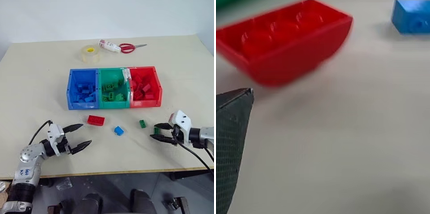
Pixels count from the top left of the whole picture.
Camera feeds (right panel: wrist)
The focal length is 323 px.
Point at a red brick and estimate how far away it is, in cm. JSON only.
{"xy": [280, 35], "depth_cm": 14.9}
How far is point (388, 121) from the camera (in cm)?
14.0
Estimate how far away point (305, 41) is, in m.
0.146
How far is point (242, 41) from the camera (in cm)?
14.3
